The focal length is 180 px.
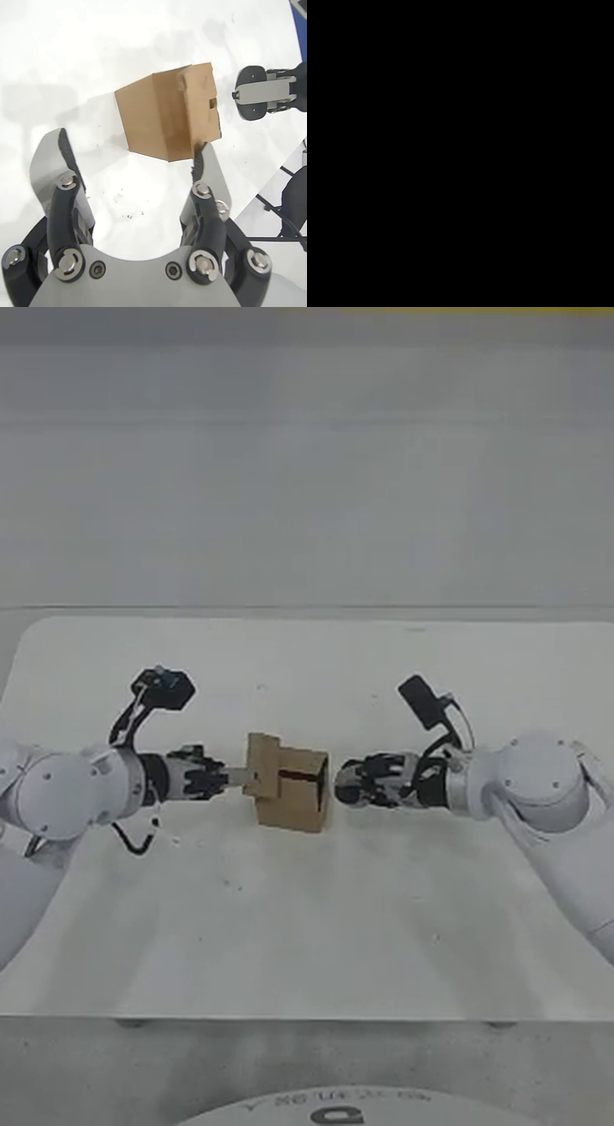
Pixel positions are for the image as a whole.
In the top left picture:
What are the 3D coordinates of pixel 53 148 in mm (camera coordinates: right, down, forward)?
(-58, -3, 99)

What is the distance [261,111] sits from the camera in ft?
0.684

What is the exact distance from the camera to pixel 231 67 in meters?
0.342

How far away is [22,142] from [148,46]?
0.197 m

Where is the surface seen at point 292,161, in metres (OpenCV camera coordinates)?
(1.609, 0.088, 2.198)

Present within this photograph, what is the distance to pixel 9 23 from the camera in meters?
0.145

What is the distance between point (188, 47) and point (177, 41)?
0.022 m

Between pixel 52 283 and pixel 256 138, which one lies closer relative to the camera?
pixel 52 283

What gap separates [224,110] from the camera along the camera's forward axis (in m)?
0.339

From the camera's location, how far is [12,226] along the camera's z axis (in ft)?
0.542

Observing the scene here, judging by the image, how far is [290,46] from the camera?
0.474m

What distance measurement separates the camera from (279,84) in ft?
0.588

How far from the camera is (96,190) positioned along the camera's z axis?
0.701ft

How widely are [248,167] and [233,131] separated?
0.096m

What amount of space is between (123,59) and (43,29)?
0.302ft

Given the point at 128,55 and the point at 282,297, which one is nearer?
the point at 128,55

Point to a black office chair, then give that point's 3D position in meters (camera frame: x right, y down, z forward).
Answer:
[305,197], at (1.127, 0.328, 1.396)

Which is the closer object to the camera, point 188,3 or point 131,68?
point 131,68
